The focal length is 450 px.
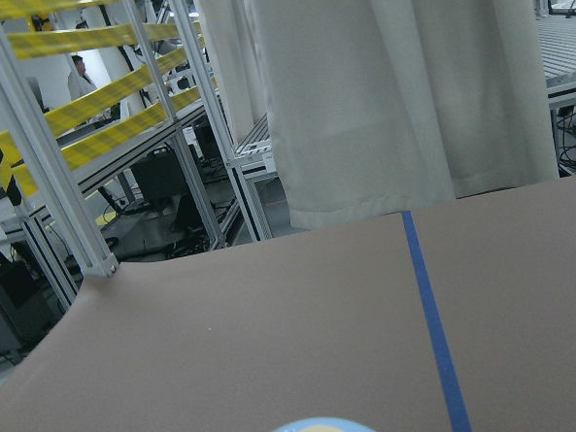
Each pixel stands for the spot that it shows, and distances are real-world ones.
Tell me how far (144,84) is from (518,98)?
1774 mm

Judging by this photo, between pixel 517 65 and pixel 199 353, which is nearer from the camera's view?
pixel 199 353

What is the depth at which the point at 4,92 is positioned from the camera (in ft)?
1.58

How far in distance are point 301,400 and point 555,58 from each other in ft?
3.81

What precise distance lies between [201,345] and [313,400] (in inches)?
5.36

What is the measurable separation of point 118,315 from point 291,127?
0.68 m

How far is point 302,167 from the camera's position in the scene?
109.9 cm

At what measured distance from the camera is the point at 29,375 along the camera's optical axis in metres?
0.44

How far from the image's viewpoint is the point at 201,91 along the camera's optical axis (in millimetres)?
1073

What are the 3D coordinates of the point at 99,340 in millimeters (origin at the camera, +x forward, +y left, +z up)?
(461, 193, -127)

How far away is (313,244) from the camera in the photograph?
1.688ft

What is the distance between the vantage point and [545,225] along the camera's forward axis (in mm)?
408

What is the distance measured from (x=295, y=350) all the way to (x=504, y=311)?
0.16 m

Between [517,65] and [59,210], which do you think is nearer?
[59,210]

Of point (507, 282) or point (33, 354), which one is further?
point (33, 354)

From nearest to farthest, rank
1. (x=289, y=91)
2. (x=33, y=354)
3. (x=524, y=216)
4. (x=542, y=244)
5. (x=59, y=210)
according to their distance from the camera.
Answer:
(x=542, y=244) < (x=524, y=216) < (x=33, y=354) < (x=59, y=210) < (x=289, y=91)

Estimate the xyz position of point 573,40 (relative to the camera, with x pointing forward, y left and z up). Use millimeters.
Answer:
(1258, -801, 494)

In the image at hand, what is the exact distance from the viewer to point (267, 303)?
431 millimetres

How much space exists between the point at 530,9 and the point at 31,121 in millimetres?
864

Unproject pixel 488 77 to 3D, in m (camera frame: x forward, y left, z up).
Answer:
(0.979, -0.435, 0.302)

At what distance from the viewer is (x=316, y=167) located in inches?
43.13

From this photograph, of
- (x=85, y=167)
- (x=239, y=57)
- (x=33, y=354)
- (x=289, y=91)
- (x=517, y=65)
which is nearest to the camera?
(x=33, y=354)

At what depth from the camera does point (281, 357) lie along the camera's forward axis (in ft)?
1.16
